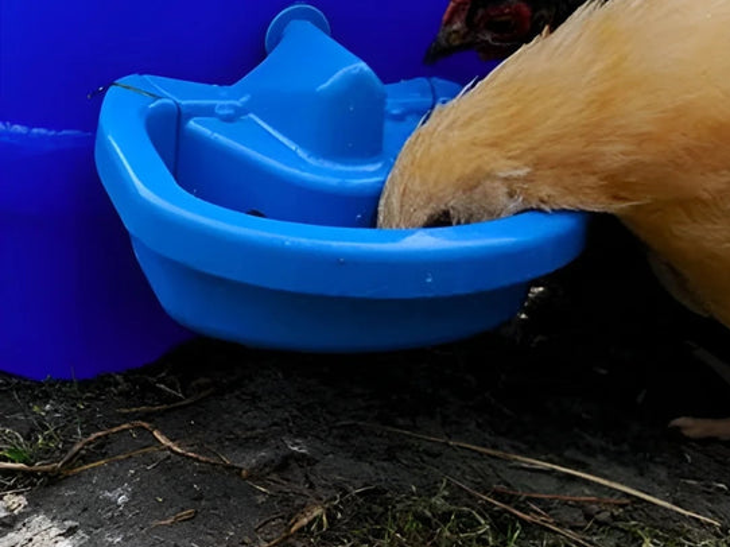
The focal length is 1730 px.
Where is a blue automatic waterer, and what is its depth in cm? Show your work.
Position in the image: (306, 208)
Opposite edges: (100, 123), (524, 293)
Size in pixels = √((524 - 100)² + (293 - 123)²) = 457 px
Actual size ≈ 19.5 cm
Depth = focal length · actual size / size in pixels = 1730 · 19.5 / 457 = 73.8 cm
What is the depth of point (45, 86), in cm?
79.5
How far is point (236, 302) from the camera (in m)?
0.725
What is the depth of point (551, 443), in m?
0.808
